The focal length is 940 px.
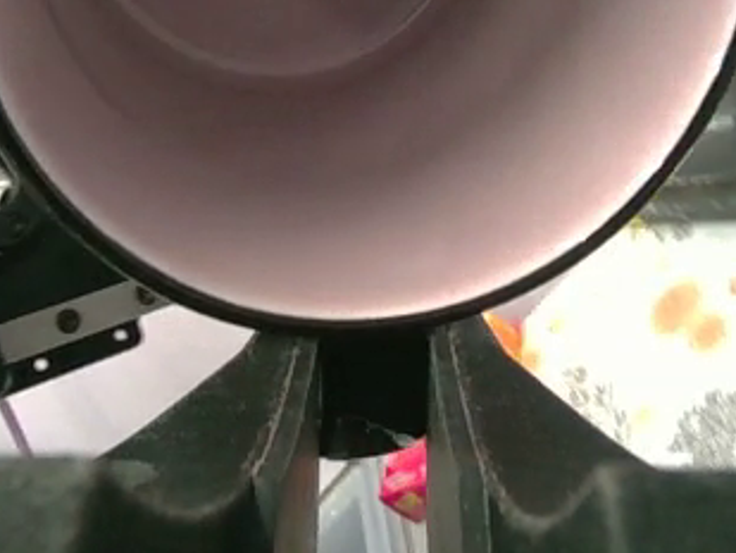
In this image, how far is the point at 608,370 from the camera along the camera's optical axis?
660 mm

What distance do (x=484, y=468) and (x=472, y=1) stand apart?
9.0cm

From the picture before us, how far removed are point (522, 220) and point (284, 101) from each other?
4.8 centimetres

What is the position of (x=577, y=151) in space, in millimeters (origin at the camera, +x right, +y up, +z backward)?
(27, 16, -120)

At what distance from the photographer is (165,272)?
10.8 cm

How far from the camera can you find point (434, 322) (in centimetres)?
11.4

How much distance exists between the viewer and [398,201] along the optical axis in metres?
0.130

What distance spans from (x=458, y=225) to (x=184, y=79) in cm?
5.0

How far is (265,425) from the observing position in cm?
8.9

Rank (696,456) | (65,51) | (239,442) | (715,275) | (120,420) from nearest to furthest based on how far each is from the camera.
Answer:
(239,442) → (65,51) → (696,456) → (715,275) → (120,420)

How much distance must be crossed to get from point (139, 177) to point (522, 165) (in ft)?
0.164

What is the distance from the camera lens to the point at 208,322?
0.804 meters

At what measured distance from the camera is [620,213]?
113 mm

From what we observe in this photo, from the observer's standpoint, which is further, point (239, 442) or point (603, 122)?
point (603, 122)

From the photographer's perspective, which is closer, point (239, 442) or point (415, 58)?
point (239, 442)

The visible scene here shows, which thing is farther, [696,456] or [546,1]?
[696,456]

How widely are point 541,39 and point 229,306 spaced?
0.193 ft

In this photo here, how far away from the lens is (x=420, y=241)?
12.3 centimetres

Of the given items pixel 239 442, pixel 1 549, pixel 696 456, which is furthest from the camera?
pixel 696 456

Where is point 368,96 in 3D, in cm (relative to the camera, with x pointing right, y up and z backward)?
(0.0, 2.9, -14.7)

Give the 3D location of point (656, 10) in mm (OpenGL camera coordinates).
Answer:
(36, 34, -114)

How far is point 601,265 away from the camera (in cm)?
72.4

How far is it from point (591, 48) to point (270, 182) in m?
0.048
